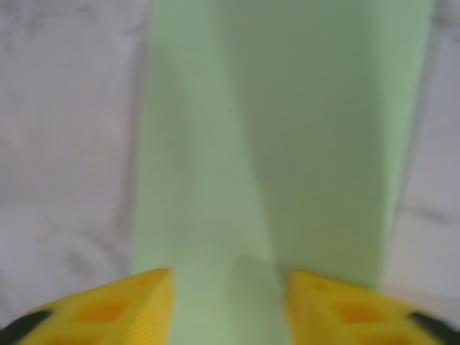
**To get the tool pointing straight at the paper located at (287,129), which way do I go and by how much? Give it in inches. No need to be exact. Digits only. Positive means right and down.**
[+1, -2]

